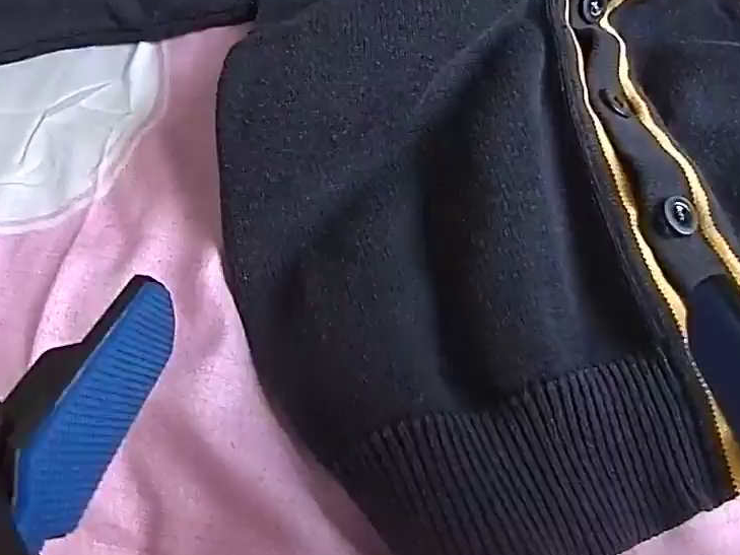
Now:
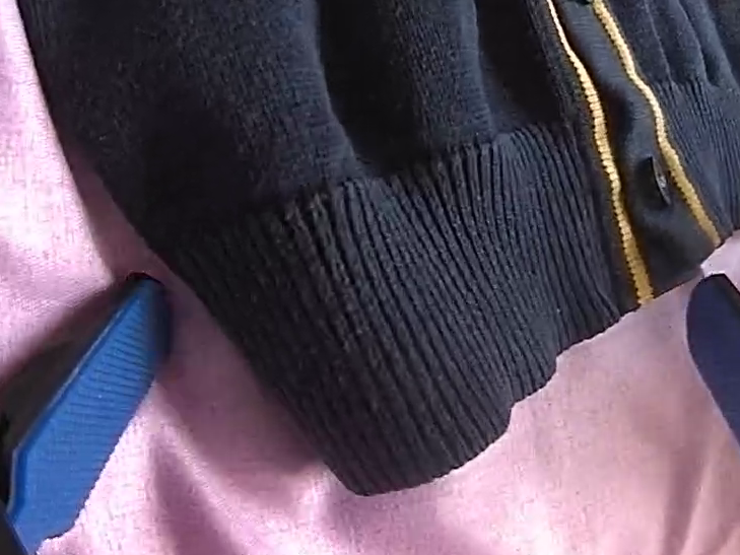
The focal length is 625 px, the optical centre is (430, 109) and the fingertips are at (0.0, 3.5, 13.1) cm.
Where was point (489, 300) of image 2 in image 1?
[555, 494]
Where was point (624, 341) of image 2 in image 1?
[732, 529]
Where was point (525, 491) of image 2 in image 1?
out of view
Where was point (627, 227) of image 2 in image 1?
[725, 427]
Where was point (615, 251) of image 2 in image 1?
[712, 448]
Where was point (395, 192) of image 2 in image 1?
[482, 420]
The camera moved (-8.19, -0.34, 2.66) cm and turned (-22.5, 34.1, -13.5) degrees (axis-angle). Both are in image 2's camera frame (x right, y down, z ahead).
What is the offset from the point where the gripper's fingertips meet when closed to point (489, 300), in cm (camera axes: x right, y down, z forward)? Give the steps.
Same point in image 1: (555, 494)
Lens distortion: noticeable, but triangulation still works here
Without the rotation = (555, 494) rotated by (22.5, -34.1, 13.5) degrees = (112, 199)
Disparity in x = 112 - 489 = -377 px
Pixels from centre = 112 - 430 = -318 px
Depth = (focal length * move right - pixels from centre * move ahead) / disparity = (625 * (-8.19) - (-318) * 2.66) / (-377) = (-5118.75 - (-845.88)) / (-377) = -4272.87 / (-377) = 11.3 cm
Right of the camera ≈ 1.1 cm
Down from the camera ≈ 3.6 cm
From the fingertips = (right, down, depth) - fingertips = (1.1, 3.6, 11.3) - (0.0, 3.5, 13.1) = (1.1, 0.1, -1.8) cm
Would the fingertips close on that exact spot? yes
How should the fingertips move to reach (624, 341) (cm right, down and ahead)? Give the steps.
Same point in image 1: (732, 529)
Lens distortion: too large to triangulate
Estimated depth ≈ 14.7 cm
Right of the camera ≈ 5.0 cm
Down from the camera ≈ 6.0 cm
From the fingertips = (right, down, depth) - fingertips = (5.0, 6.0, 14.7) - (0.0, 3.5, 13.1) = (5.0, 2.5, 1.6) cm
Would the fingertips close on that exact spot? no
